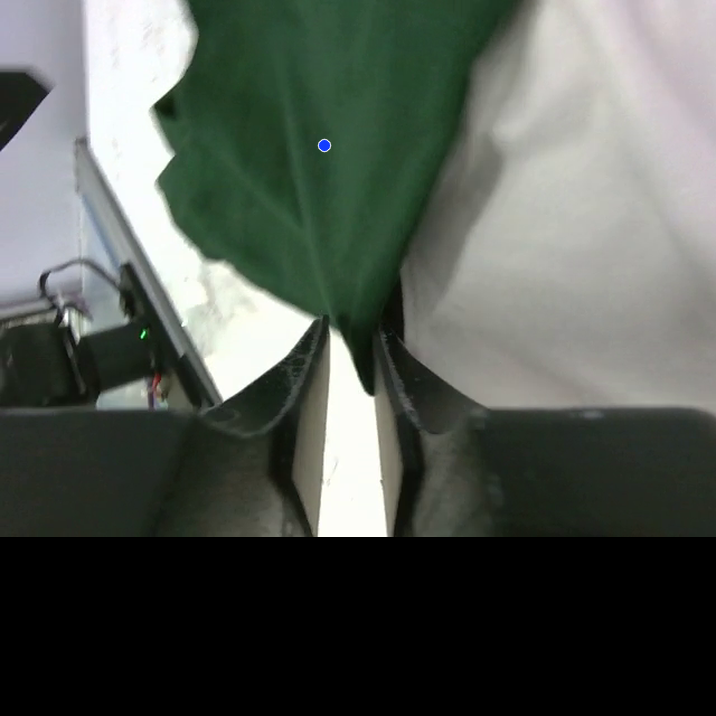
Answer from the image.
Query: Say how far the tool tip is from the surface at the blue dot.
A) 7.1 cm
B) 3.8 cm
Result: A
